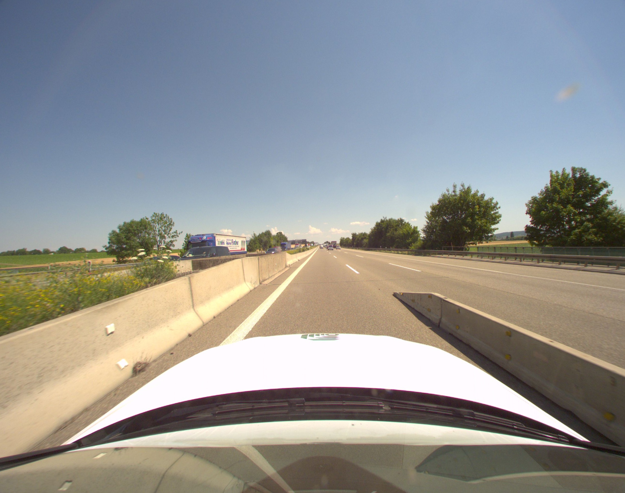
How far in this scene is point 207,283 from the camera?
5329 millimetres

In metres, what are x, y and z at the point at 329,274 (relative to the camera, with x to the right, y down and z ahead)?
(0.70, 1.58, 12.65)

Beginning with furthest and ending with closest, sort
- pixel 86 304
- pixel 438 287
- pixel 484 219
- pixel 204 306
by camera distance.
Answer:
pixel 484 219 > pixel 438 287 > pixel 204 306 > pixel 86 304

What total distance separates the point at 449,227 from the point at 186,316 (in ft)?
115

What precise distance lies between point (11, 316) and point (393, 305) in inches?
250

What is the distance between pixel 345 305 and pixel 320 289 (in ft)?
7.76

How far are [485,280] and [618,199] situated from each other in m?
23.2

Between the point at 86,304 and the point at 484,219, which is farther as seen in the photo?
the point at 484,219

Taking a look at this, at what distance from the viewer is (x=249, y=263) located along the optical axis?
8.61m

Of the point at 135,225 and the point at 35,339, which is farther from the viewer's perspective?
the point at 135,225

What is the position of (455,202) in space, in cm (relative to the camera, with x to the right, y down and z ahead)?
(1761, -529, 2967)

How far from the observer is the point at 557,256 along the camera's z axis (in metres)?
13.7

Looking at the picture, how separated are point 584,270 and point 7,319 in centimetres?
1924

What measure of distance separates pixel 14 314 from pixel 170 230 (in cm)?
4257

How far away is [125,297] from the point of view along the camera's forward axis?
342 cm

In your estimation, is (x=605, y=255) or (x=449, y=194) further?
(x=449, y=194)

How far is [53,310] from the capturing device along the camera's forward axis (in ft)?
8.61

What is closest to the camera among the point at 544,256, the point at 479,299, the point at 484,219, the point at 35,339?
the point at 35,339

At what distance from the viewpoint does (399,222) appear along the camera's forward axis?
54.2 m

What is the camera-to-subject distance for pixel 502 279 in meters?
9.99

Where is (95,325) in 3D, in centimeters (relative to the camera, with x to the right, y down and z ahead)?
(-245, 88, 259)

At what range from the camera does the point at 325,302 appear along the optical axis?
6389mm

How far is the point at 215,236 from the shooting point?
32194 millimetres
